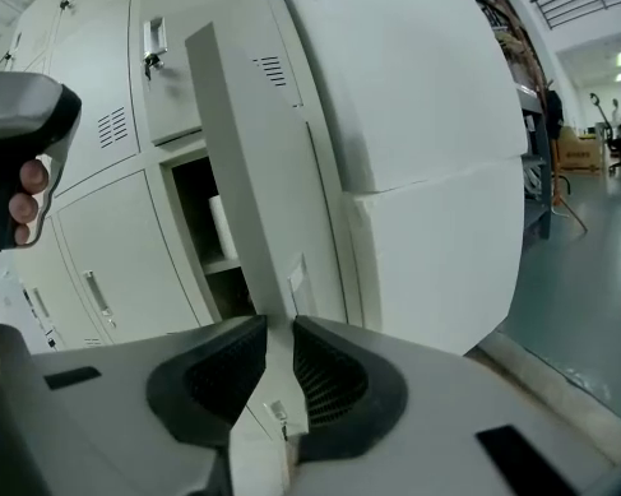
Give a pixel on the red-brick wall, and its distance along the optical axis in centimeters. This image doesn't seem to have a red-brick wall in it.
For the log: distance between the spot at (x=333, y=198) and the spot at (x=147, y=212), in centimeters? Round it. Around 32cm.
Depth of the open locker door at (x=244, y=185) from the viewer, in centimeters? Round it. It's 10cm away.
